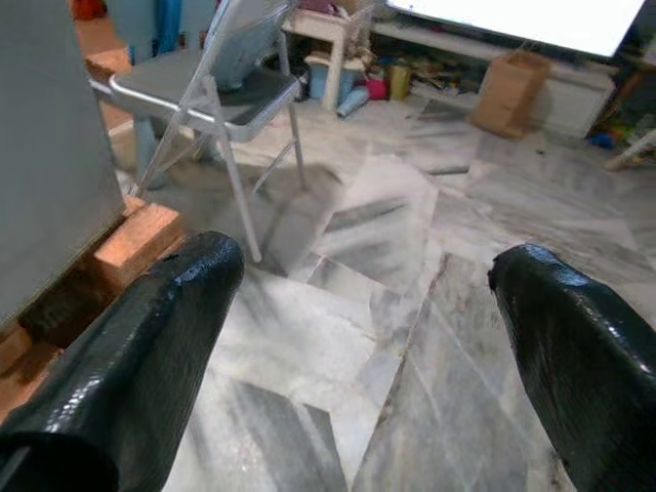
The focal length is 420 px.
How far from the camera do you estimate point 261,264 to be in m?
1.20

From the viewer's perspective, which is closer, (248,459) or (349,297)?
(248,459)

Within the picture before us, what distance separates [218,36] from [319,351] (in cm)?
72.1

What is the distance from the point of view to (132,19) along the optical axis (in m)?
1.07

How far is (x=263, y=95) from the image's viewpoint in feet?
3.58

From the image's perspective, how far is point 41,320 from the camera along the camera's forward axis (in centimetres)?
93.4

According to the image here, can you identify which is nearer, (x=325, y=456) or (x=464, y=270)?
(x=325, y=456)

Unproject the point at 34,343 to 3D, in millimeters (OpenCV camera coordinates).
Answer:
(-596, 213, 851)

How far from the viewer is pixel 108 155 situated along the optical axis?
0.86 metres

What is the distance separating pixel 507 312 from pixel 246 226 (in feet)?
3.46

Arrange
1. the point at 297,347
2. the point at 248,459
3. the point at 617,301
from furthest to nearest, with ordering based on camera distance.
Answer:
1. the point at 297,347
2. the point at 248,459
3. the point at 617,301

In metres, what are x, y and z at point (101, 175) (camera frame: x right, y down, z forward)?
(-0.461, -0.134, 0.857)

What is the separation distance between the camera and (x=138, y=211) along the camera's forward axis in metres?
1.00

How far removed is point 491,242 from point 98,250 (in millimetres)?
1167

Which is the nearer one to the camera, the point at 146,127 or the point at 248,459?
the point at 248,459

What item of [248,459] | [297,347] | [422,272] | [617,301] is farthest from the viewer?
[422,272]

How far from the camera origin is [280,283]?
1153 mm

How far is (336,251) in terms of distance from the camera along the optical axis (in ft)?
4.18

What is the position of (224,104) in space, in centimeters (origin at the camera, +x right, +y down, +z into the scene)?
(-24.6, -33.4, 101.7)

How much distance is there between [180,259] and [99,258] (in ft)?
2.98

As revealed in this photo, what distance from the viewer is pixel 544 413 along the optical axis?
3.14 inches

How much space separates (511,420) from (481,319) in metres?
0.28
